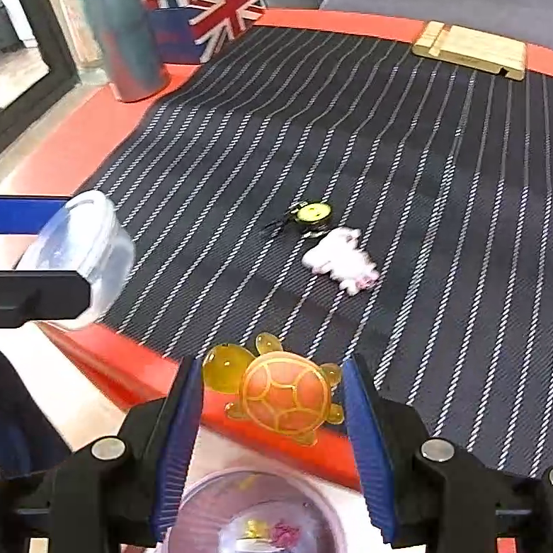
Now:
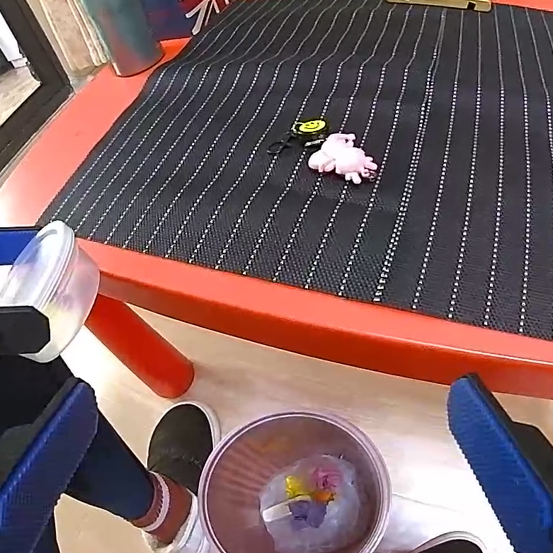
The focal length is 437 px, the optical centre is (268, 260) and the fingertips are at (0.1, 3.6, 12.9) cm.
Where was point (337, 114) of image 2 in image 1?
[343, 197]
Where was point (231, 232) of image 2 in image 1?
[213, 327]
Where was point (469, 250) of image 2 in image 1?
[460, 384]
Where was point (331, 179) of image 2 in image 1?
[325, 282]
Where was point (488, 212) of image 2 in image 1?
[487, 343]
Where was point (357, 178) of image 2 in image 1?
[354, 288]
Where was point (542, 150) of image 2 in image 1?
out of view
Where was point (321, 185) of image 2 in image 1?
[314, 289]
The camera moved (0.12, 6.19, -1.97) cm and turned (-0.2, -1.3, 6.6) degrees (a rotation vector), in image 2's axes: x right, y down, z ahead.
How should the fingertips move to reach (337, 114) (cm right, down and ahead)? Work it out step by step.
Match in image 1: (343, 197)
Lens distortion: too large to triangulate
Depth ≈ 33.3 cm
Right of the camera ≈ 5.5 cm
Down from the camera ≈ -11.7 cm
Offset = (right, down, depth) − fingertips = (5.5, -11.7, 33.3) − (0.1, 3.6, 12.9) = (5.4, -15.3, 20.4) cm
Between the fingers? no
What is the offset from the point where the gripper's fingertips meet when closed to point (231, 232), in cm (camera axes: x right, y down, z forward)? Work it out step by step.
Match in image 1: (213, 327)
Lens distortion: small
Corrected for the turn = (213, 327) rotated by (0.2, 1.3, -6.6) degrees = (231, 331)
Shift in y = 331 − 232 = 99 px
Pixels from centre = 331 − 260 = 71 px
Depth = (focal length × move down − pixels from centre × move ahead) / shift = (437 × 6.19 − 71 × (-1.97)) / 99 = (2705.03 − (-139.87)) / 99 = 2844.9 / 99 = 28.7 cm
Right of the camera = (x − centre x) × depth / focal length = (231 − 268) × 28.7 / 437 = -2.4 cm
Down from the camera = (y − centre y) × depth / focal length = (232 − 260) × 28.7 / 437 = -1.8 cm
Offset = (right, down, depth) − fingertips = (-2.4, -1.8, 28.7) − (0.1, 3.6, 12.9) = (-2.5, -5.4, 15.8) cm
Between the fingers? no
